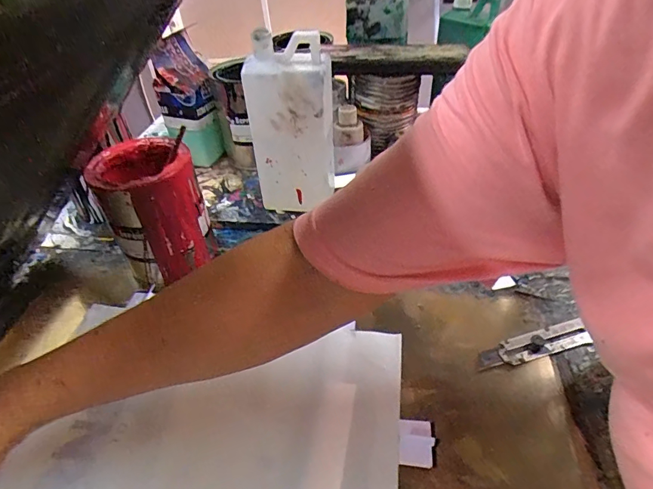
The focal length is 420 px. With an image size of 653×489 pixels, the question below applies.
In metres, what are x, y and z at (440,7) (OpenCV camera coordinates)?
(0.479, -0.999, 1.781)

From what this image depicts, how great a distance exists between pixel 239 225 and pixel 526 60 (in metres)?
0.441

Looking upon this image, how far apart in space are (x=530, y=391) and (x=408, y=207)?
0.241 meters

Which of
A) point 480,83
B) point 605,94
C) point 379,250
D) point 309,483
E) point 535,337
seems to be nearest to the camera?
point 605,94

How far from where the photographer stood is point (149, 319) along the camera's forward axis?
1.033ft

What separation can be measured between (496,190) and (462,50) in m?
0.479

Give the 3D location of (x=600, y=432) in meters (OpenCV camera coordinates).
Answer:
(0.231, 0.159, 0.356)

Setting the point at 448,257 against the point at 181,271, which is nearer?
the point at 448,257

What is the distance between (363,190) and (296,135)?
0.247 m

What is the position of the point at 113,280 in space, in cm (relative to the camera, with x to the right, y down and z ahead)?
(-27.3, 4.6, 54.3)

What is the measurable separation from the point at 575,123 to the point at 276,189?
39.7 cm

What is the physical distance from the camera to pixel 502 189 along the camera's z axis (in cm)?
25.1

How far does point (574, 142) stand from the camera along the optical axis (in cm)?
21.4

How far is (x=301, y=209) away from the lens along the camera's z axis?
0.589 metres

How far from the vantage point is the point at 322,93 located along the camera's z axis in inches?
18.70

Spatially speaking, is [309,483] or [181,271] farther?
[181,271]

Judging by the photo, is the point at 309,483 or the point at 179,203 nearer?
the point at 309,483

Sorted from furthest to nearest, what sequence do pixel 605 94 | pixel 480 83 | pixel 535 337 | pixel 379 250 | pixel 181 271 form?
pixel 181 271 → pixel 535 337 → pixel 379 250 → pixel 480 83 → pixel 605 94

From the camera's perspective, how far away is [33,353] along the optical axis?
46.2 centimetres

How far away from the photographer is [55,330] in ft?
1.562

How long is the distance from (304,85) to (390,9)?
304 millimetres

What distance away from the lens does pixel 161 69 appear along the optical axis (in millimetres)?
598

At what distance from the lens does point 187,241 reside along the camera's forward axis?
0.485m
